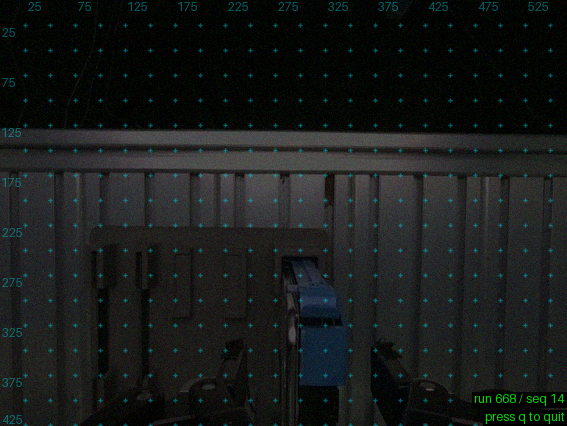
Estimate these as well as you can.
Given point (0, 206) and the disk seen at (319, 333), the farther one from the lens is point (0, 206).
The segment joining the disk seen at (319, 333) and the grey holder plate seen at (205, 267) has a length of 16.9 cm.
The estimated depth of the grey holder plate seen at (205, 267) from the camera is 30.1 cm.
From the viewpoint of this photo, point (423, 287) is 31.4 cm away.
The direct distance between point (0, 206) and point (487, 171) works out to 43.2 cm.
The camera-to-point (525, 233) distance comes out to 31.4 cm.
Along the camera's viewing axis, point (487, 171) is 31.1 cm out.
